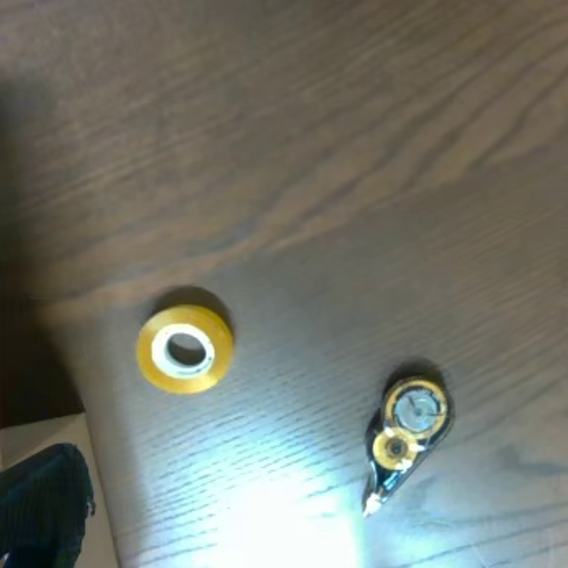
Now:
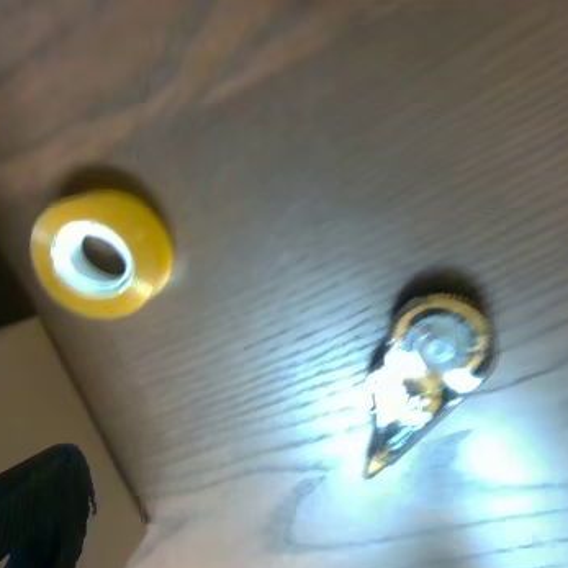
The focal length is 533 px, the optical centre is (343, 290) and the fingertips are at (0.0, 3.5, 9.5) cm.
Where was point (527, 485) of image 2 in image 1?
[475, 518]
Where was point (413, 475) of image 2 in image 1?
[395, 516]
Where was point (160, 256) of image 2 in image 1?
[227, 351]
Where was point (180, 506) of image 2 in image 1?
[206, 560]
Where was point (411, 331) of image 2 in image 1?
[398, 402]
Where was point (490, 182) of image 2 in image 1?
[446, 306]
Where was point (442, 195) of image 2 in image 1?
[417, 313]
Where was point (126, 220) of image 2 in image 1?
[211, 324]
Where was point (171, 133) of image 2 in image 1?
[243, 269]
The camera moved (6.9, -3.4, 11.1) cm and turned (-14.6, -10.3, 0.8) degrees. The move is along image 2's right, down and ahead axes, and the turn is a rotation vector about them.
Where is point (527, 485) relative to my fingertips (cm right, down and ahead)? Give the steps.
Same point in image 1: (475, 518)
Lens distortion: small
Corrected for the turn = (475, 518) rotated by (14.6, 10.3, -0.8) degrees = (571, 376)
Parallax in y = 376 - 485 = -109 px
Pixels from centre = 376 - 290 = 86 px
Depth = (focal length * move down - pixels from centre * move ahead) / parallax = (533 * (-3.4) - 86 * 11.1) / (-109) = (-1812.2 - 954.6) / (-109) = -2766.8 / (-109) = 25.4 cm
Right of the camera = (x - centre x) * depth / focal length = (527 - 343) * 25.4 / 533 = 8.8 cm
Down from the camera = (y - centre y) * depth / focal length = (485 - 290) * 25.4 / 533 = 9.3 cm
Offset = (right, down, depth) - fingertips = (8.8, 9.3, 25.4) - (0.0, 3.5, 9.5) = (8.8, 5.8, 15.9) cm
Between the fingers? no
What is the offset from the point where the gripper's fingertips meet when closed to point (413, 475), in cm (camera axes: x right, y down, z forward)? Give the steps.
Same point in image 1: (395, 516)
Lens distortion: small
Corrected for the turn = (395, 516) rotated by (14.6, 10.3, -0.8) degrees = (490, 372)
Parallax in y = 372 - 475 = -103 px
Pixels from centre = 372 - 290 = 82 px
Depth = (focal length * move down - pixels from centre * move ahead) / parallax = (533 * (-3.4) - 82 * 11.1) / (-103) = (-1812.2 - 910.2) / (-103) = -2722.4 / (-103) = 26.4 cm
Right of the camera = (x - centre x) * depth / focal length = (413 - 343) * 26.4 / 533 = 3.5 cm
Down from the camera = (y - centre y) * depth / focal length = (475 - 290) * 26.4 / 533 = 9.2 cm
Offset = (right, down, depth) - fingertips = (3.5, 9.2, 26.4) - (0.0, 3.5, 9.5) = (3.5, 5.7, 16.9) cm
Between the fingers? no
